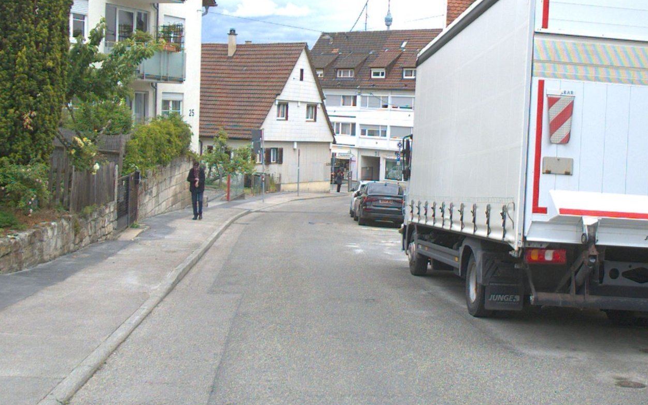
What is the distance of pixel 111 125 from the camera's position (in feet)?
61.2

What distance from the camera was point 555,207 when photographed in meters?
7.52

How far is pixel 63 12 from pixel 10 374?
303 inches

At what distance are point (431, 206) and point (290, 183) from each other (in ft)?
158

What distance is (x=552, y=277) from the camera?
7.75 meters

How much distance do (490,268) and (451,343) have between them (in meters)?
1.52

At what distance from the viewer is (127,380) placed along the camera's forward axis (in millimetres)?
6497

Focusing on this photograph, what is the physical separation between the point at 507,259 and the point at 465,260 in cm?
117

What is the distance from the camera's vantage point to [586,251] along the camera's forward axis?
8.05 metres

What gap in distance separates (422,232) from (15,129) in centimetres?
641

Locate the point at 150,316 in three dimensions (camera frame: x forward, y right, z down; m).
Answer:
(9.35, -1.91, 1.19)

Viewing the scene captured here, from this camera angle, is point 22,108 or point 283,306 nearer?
point 283,306

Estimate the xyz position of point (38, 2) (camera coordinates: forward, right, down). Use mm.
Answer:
(12559, -4235, -2828)

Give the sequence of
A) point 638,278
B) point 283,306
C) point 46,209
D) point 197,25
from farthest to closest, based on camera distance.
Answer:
point 197,25 → point 46,209 → point 283,306 → point 638,278

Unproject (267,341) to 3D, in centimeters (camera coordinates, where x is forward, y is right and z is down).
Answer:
(808, -53, 127)

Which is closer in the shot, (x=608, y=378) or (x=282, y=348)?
(x=608, y=378)

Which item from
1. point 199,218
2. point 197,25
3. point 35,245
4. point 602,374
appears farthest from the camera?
point 197,25

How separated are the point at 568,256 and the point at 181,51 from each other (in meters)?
24.6

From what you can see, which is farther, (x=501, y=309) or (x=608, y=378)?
(x=501, y=309)

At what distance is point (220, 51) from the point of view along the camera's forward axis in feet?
207

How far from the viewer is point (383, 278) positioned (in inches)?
518

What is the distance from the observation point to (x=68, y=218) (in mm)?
14425

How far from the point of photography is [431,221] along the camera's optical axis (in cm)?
1211
